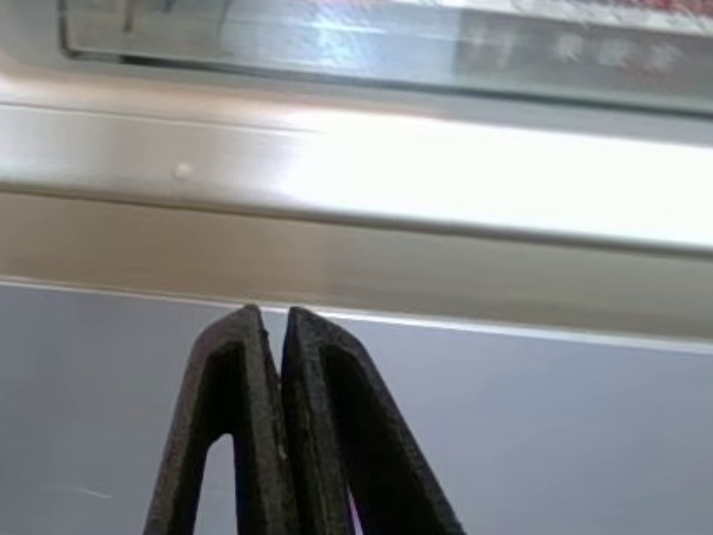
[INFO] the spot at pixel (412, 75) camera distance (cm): 48.1
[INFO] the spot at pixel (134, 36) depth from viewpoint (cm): 46.5
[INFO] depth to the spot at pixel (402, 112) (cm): 47.6
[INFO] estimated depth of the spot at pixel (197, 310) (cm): 44.7
